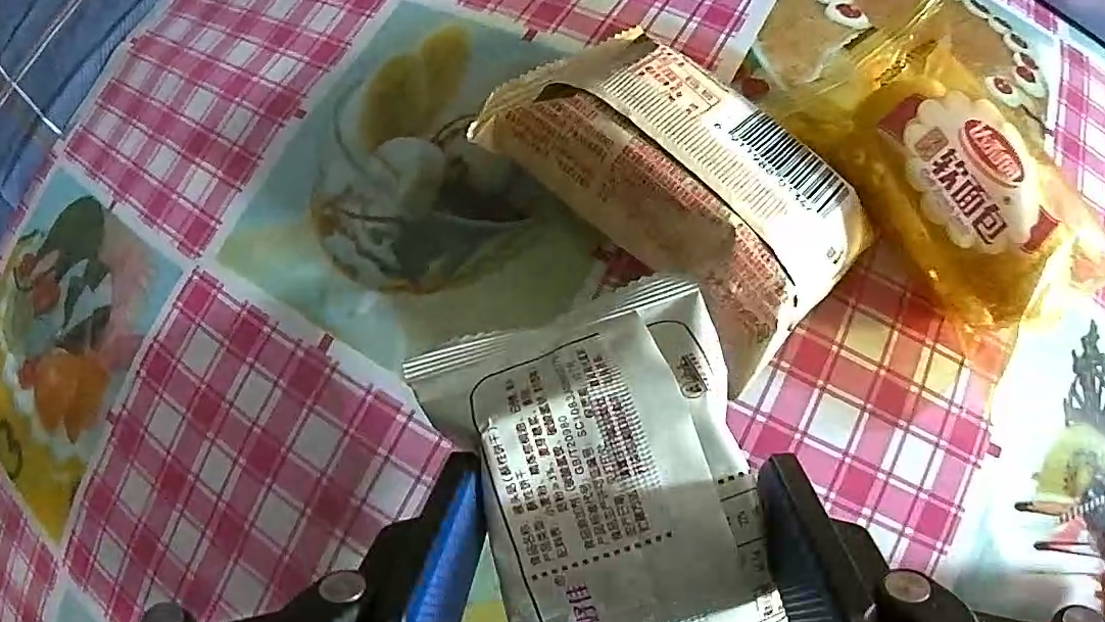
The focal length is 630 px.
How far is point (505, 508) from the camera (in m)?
0.106
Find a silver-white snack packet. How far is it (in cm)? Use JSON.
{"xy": [610, 516], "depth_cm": 10.5}
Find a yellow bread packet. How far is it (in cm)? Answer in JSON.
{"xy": [957, 188], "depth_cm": 13.2}
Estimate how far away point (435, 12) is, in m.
0.200
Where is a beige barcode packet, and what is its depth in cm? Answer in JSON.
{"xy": [682, 188], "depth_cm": 13.4}
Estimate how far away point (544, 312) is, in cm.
16.8
